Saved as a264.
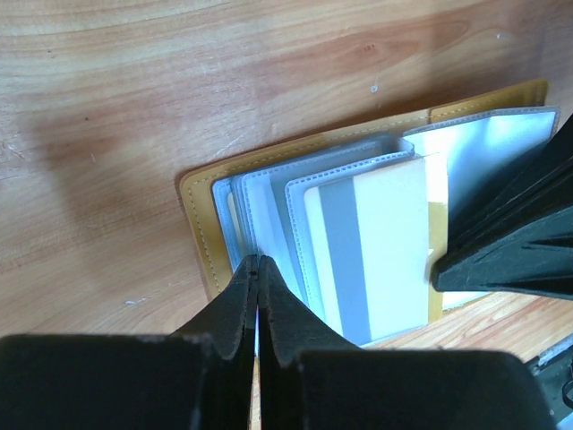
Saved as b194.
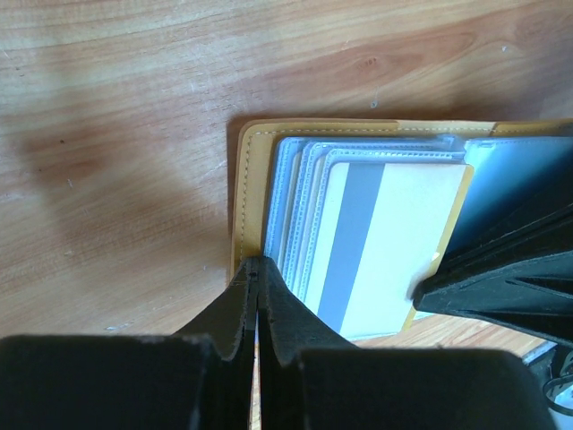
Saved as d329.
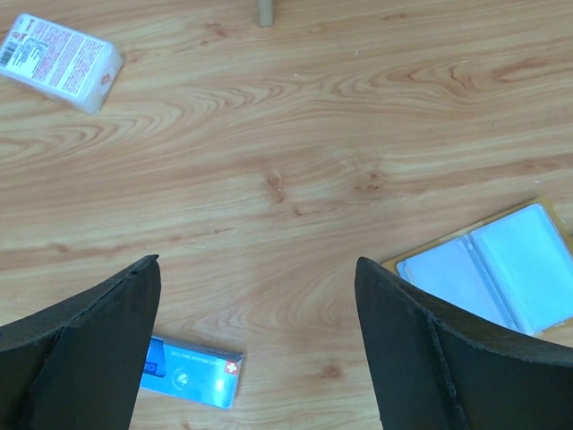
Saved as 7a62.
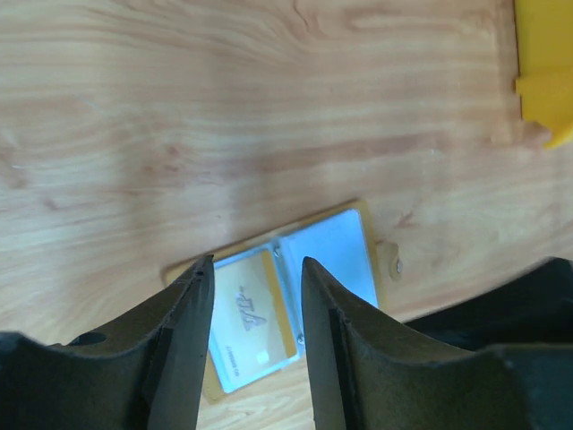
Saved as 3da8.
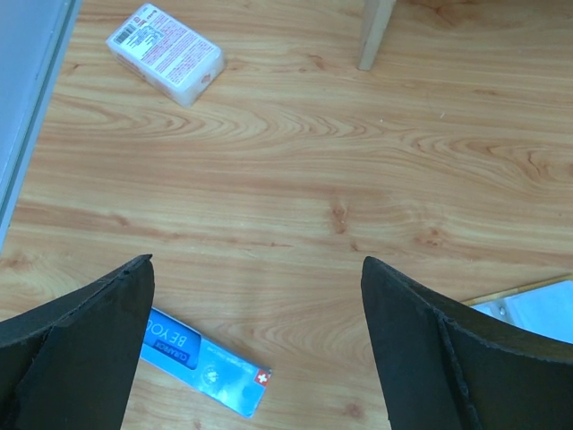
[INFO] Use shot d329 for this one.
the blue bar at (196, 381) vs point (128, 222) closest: the blue bar at (196, 381)
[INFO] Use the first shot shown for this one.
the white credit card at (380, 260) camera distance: 15.7 centimeters
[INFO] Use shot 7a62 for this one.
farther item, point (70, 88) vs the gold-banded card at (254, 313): the gold-banded card at (254, 313)
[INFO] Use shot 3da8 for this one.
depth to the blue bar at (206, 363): 30.1 centimeters
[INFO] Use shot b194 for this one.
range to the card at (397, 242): 15.0 centimeters
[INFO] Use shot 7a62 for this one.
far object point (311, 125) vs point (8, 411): point (311, 125)
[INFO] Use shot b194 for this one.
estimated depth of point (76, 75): 9.8 centimeters
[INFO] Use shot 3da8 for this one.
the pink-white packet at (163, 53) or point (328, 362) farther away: the pink-white packet at (163, 53)
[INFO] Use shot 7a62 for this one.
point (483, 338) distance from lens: 17.7 centimeters
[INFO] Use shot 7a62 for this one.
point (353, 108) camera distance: 29.3 centimeters
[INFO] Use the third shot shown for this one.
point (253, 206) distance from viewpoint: 35.8 centimeters
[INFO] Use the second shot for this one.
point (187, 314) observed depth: 14.9 centimeters
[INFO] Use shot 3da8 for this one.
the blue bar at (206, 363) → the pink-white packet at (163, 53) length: 30.7 centimeters
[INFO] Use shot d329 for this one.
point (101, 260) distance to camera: 34.8 centimeters
